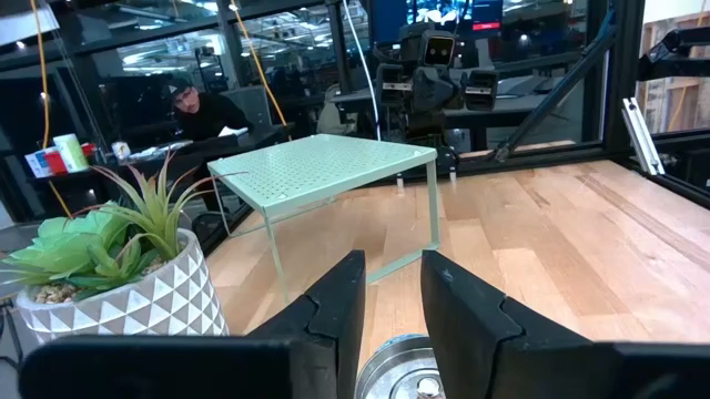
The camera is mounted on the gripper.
Prompt: Determine the left-right offset of the perforated slab at pixel <316, 166> from the fingertips. Give it in cm. Leave out the unit. Use signs: + is right.
Response: -6.3

Prompt: How far should the end effector advance along its axis to be level with the perforated slab at pixel <316, 166>? Give it in cm. Leave out the unit.
Response: 34.3

